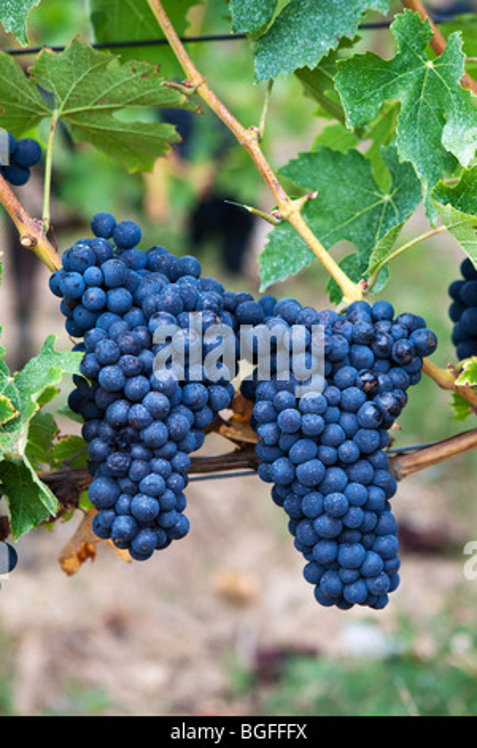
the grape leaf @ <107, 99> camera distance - 675 mm
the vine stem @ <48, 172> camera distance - 649 mm
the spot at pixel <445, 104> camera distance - 634 mm
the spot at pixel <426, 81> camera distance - 639 mm
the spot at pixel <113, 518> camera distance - 578 mm
